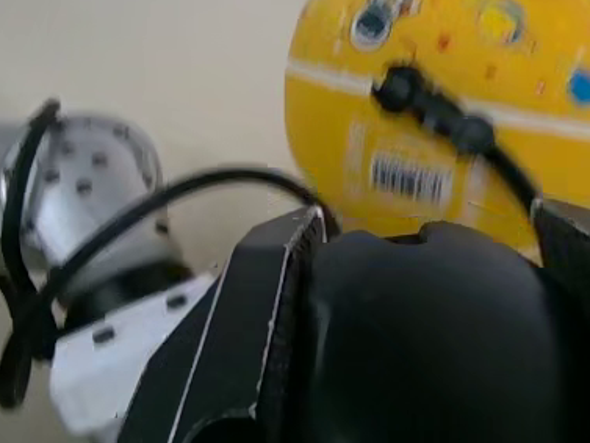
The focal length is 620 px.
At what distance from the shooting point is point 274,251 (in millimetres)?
77

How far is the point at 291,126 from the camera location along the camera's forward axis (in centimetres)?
27.9

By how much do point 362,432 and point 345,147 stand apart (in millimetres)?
195

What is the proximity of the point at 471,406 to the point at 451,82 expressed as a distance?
0.18 metres

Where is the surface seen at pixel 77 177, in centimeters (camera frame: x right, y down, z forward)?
(-8.4, -1.7, 25.0)

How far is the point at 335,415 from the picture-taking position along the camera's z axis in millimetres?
66

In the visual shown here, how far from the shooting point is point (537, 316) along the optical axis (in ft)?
0.23

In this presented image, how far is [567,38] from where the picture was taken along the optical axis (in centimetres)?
21.9

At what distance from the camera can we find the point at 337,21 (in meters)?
0.25

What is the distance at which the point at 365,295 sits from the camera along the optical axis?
7.2 centimetres

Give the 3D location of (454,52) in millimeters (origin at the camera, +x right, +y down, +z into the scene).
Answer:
(60, -64, 224)

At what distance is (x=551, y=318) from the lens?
70mm

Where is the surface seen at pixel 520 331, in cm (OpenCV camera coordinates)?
(2.6, 1.2, 6.8)

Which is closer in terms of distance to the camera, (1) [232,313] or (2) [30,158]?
(1) [232,313]

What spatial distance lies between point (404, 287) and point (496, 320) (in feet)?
0.04

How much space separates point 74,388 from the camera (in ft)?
0.58

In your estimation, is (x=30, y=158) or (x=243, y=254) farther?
(x=30, y=158)

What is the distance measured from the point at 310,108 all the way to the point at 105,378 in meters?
0.14

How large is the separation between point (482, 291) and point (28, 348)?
0.19 meters

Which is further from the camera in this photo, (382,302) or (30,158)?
(30,158)

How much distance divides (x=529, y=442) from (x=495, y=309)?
15 millimetres
